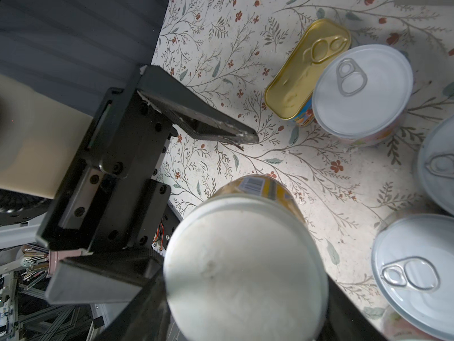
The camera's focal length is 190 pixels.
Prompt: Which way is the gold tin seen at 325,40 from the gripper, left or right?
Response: right

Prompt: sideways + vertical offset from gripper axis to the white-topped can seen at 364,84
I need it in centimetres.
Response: right: 10.7 centimetres / up: 7.2 centimetres

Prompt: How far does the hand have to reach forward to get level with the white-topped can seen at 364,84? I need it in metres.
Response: 0.112 metres

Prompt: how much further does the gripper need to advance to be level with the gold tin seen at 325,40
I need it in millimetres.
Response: 169 millimetres

